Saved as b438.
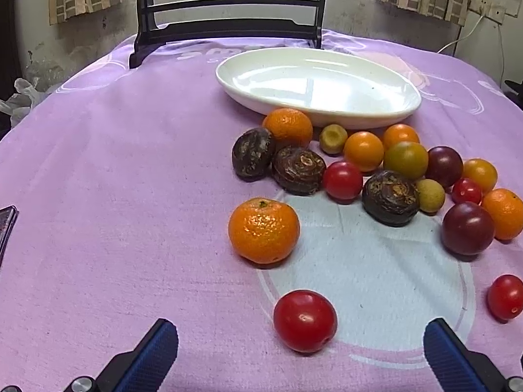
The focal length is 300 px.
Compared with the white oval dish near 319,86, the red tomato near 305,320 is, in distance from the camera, closer.
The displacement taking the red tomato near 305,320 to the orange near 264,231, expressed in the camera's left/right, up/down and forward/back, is 22 mm to the left, 43 mm up and 30 mm forward.
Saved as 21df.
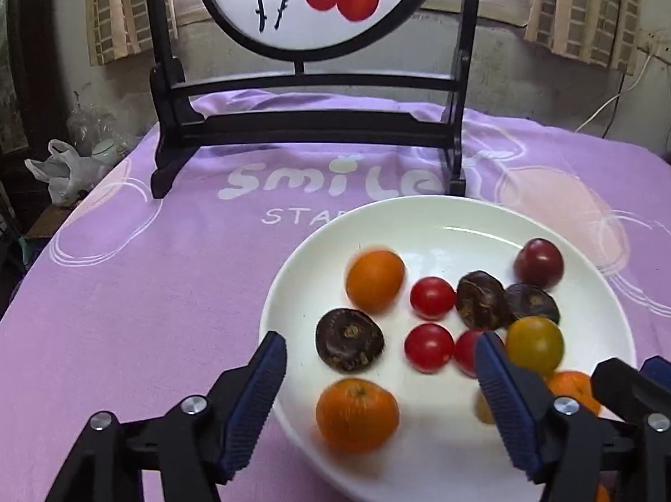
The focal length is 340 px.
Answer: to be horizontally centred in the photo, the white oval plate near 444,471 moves left.
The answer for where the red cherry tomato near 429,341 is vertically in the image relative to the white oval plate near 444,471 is up.
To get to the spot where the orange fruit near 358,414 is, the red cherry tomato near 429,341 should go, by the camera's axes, 40 mm to the left, 27 mm down and 41 mm back.
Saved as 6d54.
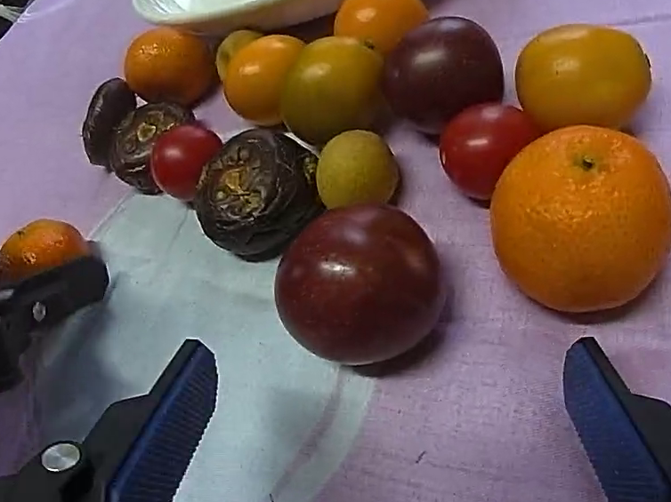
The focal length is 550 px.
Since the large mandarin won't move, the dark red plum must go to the right in the image to meet it.
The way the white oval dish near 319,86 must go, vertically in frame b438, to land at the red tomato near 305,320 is down.
